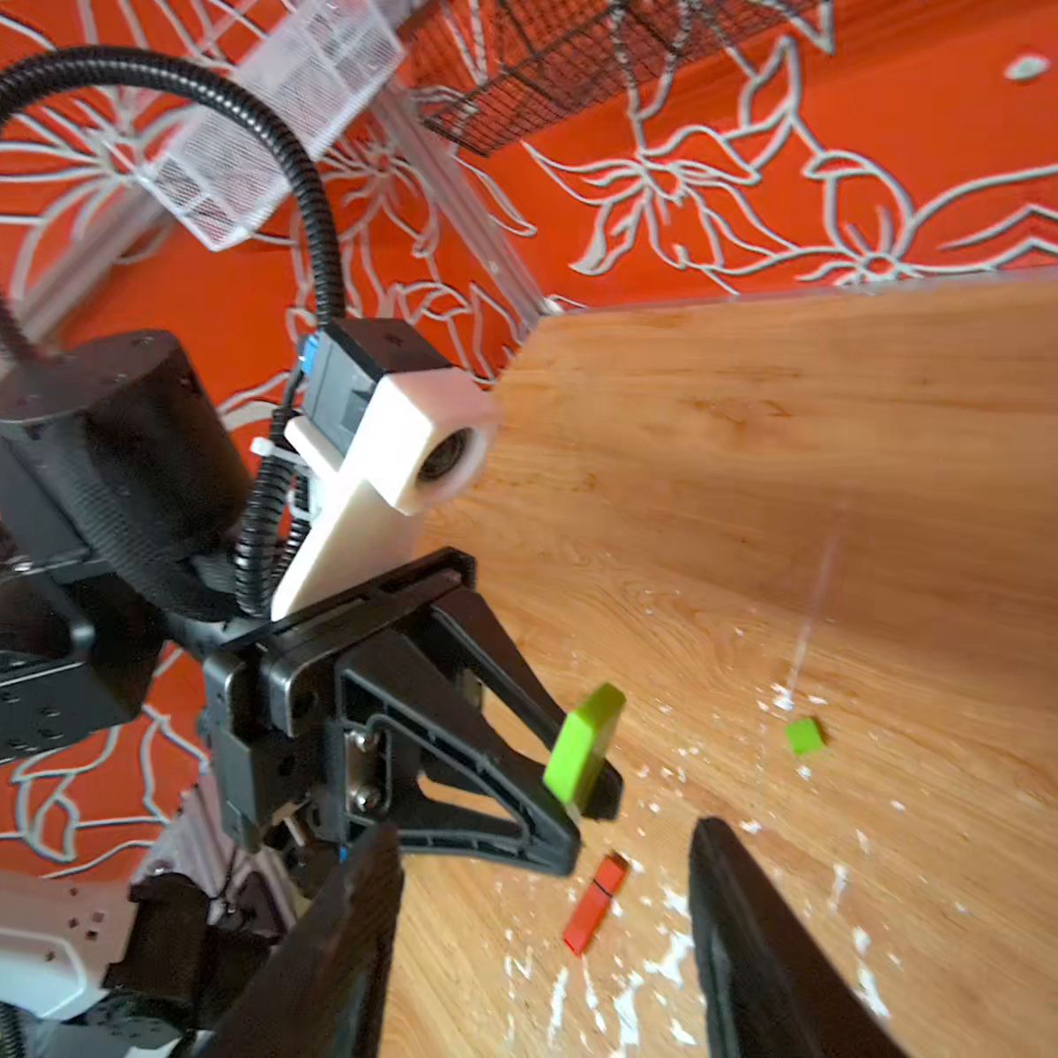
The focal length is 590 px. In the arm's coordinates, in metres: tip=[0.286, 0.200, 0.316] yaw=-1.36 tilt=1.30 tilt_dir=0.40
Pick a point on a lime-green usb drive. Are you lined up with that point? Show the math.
Lime-green usb drive: pixel (583, 735)
Where the gripper would land if lowered straight down: (915, 1050)
Error right in the image ≈ -0.026 m
Error up in the image ≈ 0.047 m
Image right, in the arm's axes = (cos(yaw), sin(yaw)) = (cos(-1.36), sin(-1.36)) = (0.209, -0.978)
Image up, in the arm's axes = (-sin(yaw), cos(yaw)) = (0.978, 0.209)
Move = error right × image right + error up × image up = -0.026 × (0.209, -0.978) + 0.047 × (0.978, 0.209) = (0.041, 0.035) m
Goal = tip + move = (0.286, 0.200) + (0.041, 0.035) = (0.327, 0.235) m
Distance to move = √(0.041² + 0.035²) = 0.054 m
Lined up (within 0.02 m)? 0.054 ≥ 0.02, so no
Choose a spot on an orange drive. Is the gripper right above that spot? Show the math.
Orange drive: pixel (597, 902)
Where the gripper would land if lowered straight down: (915, 1050)
Error right in the image ≈ -0.159 m
Error up in the image ≈ 0.074 m
Image right, in the arm's axes = (cos(yaw), sin(yaw)) = (cos(-1.36), sin(-1.36)) = (0.209, -0.978)
Image up, in the arm's axes = (-sin(yaw), cos(yaw)) = (0.978, 0.209)
Move = error right × image right + error up × image up = -0.159 × (0.209, -0.978) + 0.074 × (0.978, 0.209) = (0.039, 0.171) m
Goal = tip + move = (0.286, 0.200) + (0.039, 0.171) = (0.325, 0.371) m
Distance to move = √(0.039² + 0.171²) = 0.175 m
Lined up (within 0.02 m)? 0.175 ≥ 0.02, so no
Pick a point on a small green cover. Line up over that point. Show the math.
Small green cover: pixel (805, 735)
Where the gripper would land if lowered straight down: (915, 1050)
Error right in the image ≈ -0.005 m
Error up in the image ≈ 0.138 m
Image right, in the arm's axes = (cos(yaw), sin(yaw)) = (cos(-1.36), sin(-1.36)) = (0.209, -0.978)
Image up, in the arm's axes = (-sin(yaw), cos(yaw)) = (0.978, 0.209)
Move = error right × image right + error up × image up = -0.005 × (0.209, -0.978) + 0.138 × (0.978, 0.209) = (0.134, 0.034) m
Goal = tip + move = (0.286, 0.200) + (0.134, 0.034) = (0.420, 0.234) m
Distance to move = √(0.134² + 0.034²) = 0.138 m
Lined up already (within 0.02 m)? 0.138 ≥ 0.02, so no
